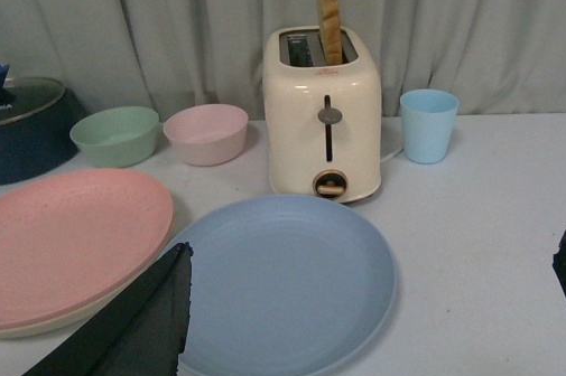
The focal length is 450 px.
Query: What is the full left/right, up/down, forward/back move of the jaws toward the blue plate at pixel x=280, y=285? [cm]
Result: The fingertips will meet the blue plate at pixel x=280, y=285 after a gripper-frame move of 4.7 cm to the left, 26.1 cm down and 22.6 cm forward.
